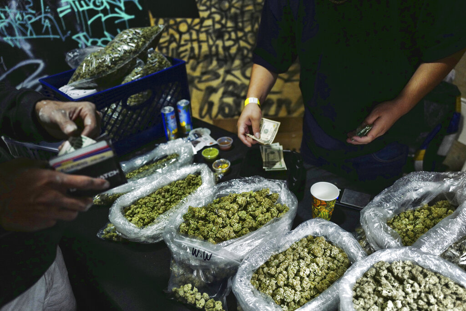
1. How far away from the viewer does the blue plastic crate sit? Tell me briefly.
119 centimeters or so.
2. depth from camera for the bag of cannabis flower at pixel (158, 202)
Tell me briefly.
I'd say 97 centimeters.
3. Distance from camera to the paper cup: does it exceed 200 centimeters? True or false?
False
